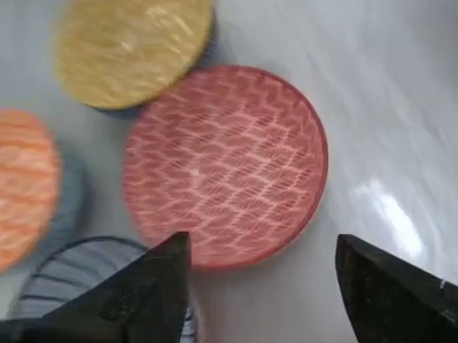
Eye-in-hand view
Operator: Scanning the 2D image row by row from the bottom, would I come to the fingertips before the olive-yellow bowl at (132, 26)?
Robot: Yes.
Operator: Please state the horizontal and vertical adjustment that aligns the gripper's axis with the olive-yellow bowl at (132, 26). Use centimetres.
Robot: In the gripper's own frame, pointing the fingers straight at the olive-yellow bowl at (132, 26) calls for a shift of 8.3 cm to the left and 6.9 cm up.
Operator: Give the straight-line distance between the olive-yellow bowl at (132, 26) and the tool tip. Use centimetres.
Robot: The separation between the fingertips and the olive-yellow bowl at (132, 26) measures 22.9 cm.
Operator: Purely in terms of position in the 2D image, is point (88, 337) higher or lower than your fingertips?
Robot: Point (88, 337) is lower in the 2D image.
